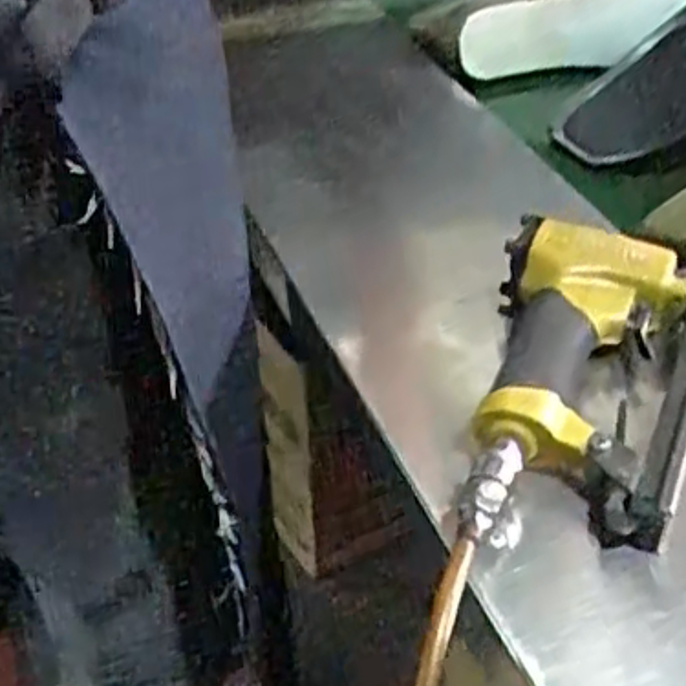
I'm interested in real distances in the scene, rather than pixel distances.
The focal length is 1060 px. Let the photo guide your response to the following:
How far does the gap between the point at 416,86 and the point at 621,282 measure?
0.440m

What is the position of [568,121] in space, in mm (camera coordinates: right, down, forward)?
(192, -189, 903)

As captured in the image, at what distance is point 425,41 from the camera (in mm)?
937

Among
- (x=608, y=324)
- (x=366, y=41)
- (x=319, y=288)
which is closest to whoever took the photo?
(x=608, y=324)

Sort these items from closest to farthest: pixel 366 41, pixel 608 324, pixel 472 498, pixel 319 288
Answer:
pixel 472 498
pixel 608 324
pixel 366 41
pixel 319 288

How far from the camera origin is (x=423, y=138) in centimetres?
98.8

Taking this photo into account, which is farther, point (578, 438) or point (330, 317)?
point (330, 317)

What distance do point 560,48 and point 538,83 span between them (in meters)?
0.106

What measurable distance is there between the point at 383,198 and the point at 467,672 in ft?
1.521

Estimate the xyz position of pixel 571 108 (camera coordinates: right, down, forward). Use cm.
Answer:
(19.6, -20.1, 90.6)

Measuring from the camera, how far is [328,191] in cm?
102.9

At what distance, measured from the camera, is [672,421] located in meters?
0.534

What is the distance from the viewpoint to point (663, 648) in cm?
45.5

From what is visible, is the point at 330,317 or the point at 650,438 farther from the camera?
the point at 330,317

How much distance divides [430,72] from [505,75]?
86 millimetres

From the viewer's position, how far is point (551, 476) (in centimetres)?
52.5

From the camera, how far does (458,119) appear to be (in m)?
0.989

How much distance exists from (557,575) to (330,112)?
23.24 inches

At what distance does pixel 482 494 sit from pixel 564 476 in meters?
0.056

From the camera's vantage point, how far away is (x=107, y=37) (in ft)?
1.610

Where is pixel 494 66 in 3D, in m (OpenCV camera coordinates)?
(0.143, -0.259, 0.993)

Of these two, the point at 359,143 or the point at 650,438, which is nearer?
the point at 650,438

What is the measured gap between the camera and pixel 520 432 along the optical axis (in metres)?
0.527
